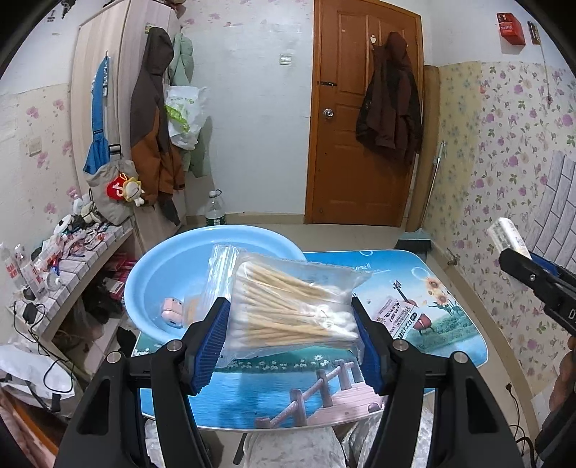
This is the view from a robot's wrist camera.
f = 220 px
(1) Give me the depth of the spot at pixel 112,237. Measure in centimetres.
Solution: 77.7
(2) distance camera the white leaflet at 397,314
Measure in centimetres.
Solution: 32.2
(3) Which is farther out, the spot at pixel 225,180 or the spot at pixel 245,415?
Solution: spot at pixel 225,180
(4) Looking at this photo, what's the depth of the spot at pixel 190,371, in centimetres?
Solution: 6.2
